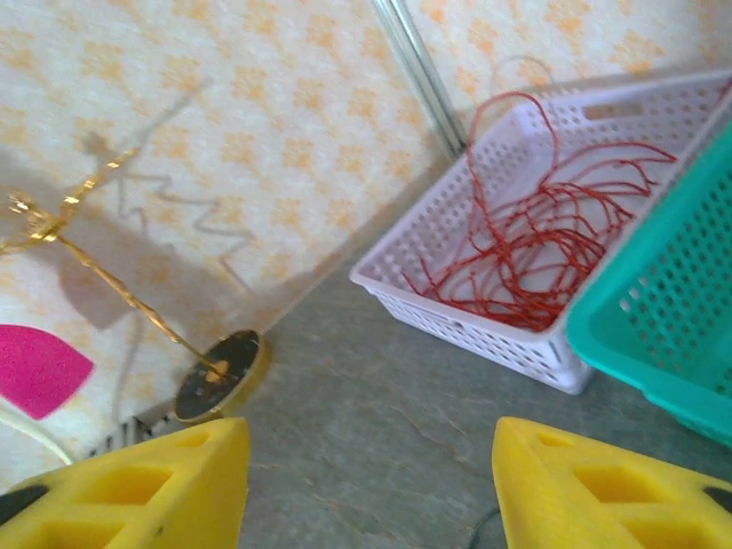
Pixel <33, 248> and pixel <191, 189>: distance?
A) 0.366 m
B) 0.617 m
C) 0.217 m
C)

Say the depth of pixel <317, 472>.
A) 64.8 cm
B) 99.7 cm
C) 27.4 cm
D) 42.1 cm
D)

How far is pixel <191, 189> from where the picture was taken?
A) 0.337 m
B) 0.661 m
B)

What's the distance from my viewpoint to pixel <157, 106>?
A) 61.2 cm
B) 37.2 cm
A)

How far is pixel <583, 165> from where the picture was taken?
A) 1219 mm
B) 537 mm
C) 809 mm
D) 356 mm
B)

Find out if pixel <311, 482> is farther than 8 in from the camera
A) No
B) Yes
B)

